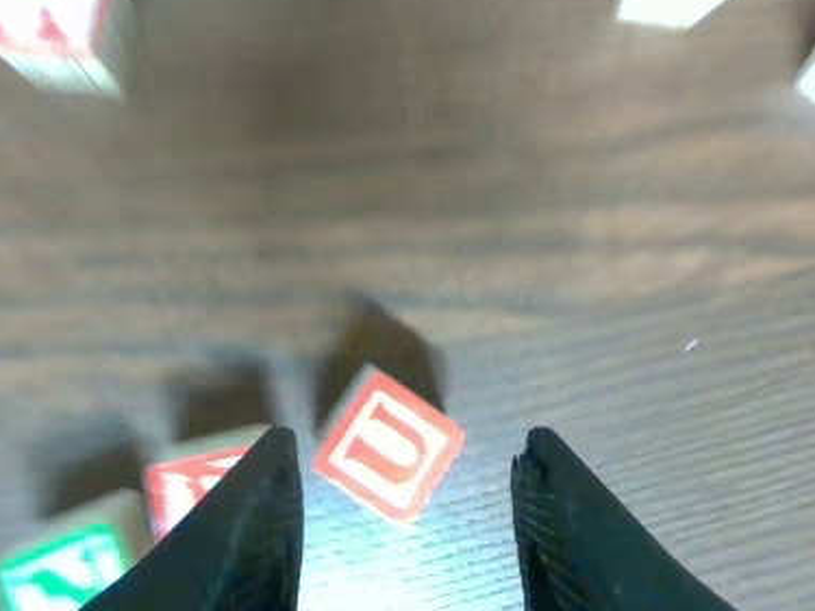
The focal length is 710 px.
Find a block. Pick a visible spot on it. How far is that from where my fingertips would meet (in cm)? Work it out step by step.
Where the fingertips would meet: at (395, 470), depth ~ 9.5 cm
Block: at (394, 444), depth ~ 18.7 cm
Forward = object depth - fingertip depth = 18.7 - 9.5 = 9.2 cm
Right of the fingertips ~ -0.1 cm
Down from the fingertips ~ 2.6 cm
Total distance = sqrt(forward**2 + right**2 + down**2) = sqrt(9.2**2 + (-0.1)**2 + 2.6**2) = 9.6 cm
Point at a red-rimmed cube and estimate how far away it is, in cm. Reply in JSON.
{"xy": [53, 5], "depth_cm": 18.6}
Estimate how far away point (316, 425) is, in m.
0.21
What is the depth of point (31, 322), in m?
0.21
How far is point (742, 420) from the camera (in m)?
0.23
